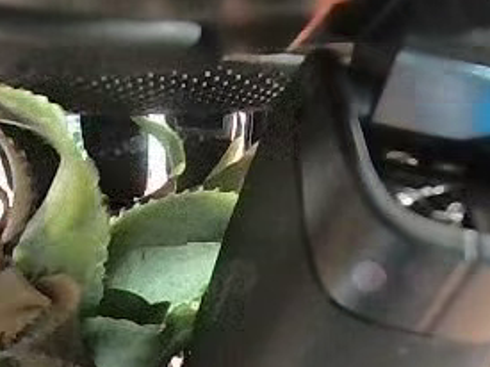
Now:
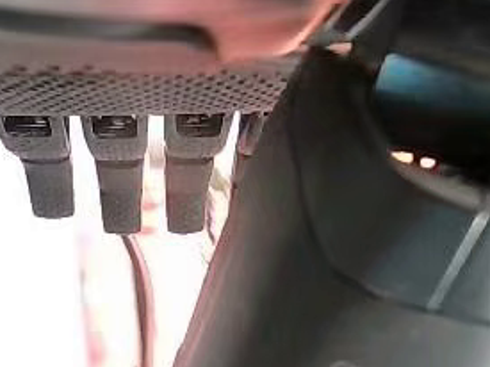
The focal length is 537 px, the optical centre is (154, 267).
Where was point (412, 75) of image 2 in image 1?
moved
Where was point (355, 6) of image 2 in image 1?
on the gripper
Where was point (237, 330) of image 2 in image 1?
on the gripper
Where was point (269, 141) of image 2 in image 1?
on the gripper
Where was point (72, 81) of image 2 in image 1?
on the gripper
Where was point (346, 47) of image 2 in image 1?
on the gripper
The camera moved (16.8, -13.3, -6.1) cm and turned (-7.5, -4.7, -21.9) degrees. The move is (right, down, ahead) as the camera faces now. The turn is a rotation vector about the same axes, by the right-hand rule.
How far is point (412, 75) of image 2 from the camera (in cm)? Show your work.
In image 1: it moved, so can't triangulate
Depth by eye ≈ 5.2 cm
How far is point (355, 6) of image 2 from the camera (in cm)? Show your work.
In image 1: it moves with the camera, so can't triangulate
Depth by eye ≈ 5.1 cm
